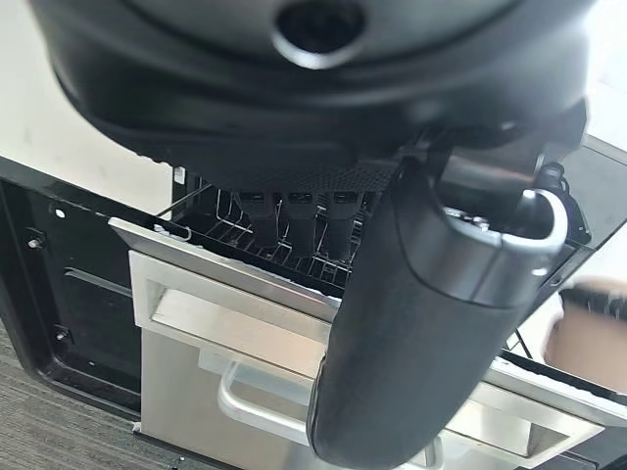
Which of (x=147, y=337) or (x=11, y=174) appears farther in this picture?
(x=147, y=337)

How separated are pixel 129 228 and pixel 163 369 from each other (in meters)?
0.14

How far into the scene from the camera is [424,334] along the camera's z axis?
60 mm

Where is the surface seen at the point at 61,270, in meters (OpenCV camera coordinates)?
(-0.205, 0.018, 0.228)

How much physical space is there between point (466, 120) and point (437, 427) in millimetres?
74

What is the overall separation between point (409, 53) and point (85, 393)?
38.8cm

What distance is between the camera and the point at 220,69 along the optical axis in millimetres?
48

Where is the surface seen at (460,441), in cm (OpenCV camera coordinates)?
(9.8, 14.3, 22.0)

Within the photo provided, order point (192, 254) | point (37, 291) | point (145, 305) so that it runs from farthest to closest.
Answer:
point (37, 291)
point (145, 305)
point (192, 254)

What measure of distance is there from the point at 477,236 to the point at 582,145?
1.285 feet

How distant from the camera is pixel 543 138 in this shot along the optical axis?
0.178 feet

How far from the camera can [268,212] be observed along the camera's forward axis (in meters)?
0.13

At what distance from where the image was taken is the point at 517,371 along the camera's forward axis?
16.5 cm

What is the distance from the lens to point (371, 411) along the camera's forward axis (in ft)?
0.24

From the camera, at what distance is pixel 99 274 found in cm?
22.2

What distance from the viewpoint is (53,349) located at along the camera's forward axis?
0.920 feet

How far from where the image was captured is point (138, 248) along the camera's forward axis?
0.564 ft

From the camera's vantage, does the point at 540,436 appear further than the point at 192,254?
Yes

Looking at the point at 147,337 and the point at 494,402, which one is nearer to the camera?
the point at 494,402

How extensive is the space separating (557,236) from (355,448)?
0.08 m

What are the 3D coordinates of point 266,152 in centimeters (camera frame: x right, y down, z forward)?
(-1.3, -2.0, 6.3)

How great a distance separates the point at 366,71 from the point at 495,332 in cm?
5.3

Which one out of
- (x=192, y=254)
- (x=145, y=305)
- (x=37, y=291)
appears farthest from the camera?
(x=37, y=291)
